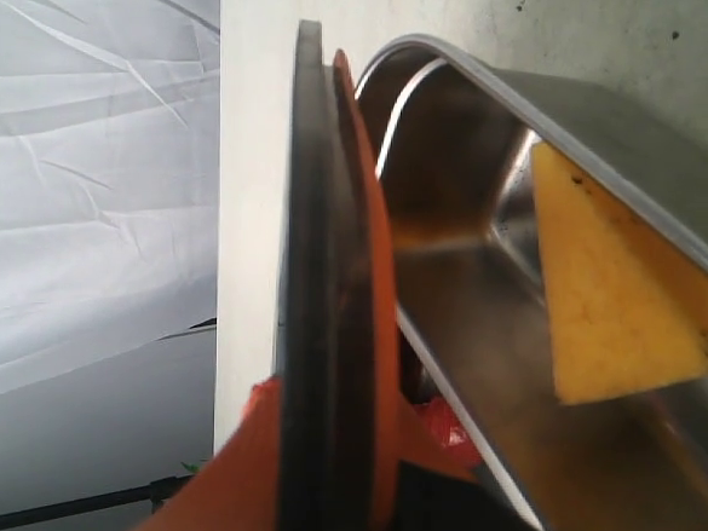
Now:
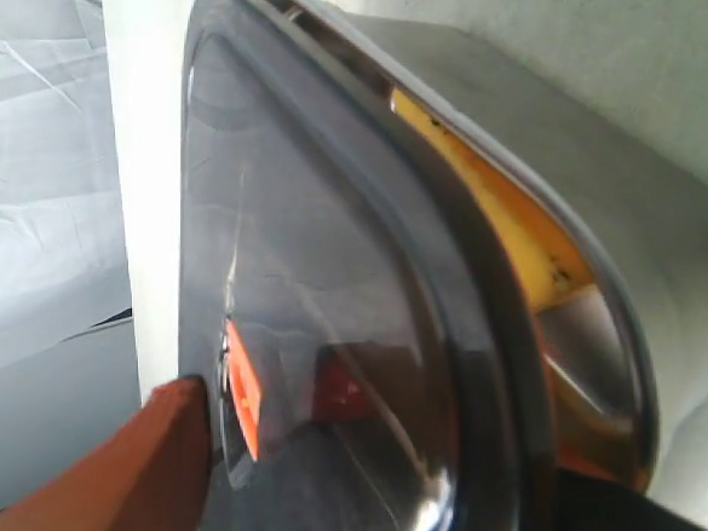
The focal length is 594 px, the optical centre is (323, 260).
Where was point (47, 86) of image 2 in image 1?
[161, 104]
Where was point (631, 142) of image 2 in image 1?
out of view
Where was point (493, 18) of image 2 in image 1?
[644, 77]
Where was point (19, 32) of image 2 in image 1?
[141, 52]
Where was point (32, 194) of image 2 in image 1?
[136, 203]
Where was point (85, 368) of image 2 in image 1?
[162, 370]
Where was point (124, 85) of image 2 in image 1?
[233, 108]
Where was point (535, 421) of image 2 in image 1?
on the gripper
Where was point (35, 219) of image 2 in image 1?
[136, 227]
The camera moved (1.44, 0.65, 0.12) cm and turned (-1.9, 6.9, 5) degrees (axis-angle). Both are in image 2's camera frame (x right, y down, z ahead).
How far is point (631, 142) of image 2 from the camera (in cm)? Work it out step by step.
Match in image 1: out of view, so can't triangulate
Depth ≈ 14.1 cm
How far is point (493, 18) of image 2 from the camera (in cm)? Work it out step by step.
Match in image 1: (644, 77)
Lens distortion: small
Corrected for the turn = (644, 77) rotated by (1.9, -6.9, -5) degrees = (543, 42)
Shift in x = 543 − 493 = 50 px
Pixels from centre = 543 − 323 = 220 px
Depth = (focal length × move right − pixels from centre × move ahead) ÷ shift = (594 × 1.44 − 220 × 0.12) ÷ 50 = (855.36 − 26.4) ÷ 50 = 828.96 ÷ 50 = 16.6 cm
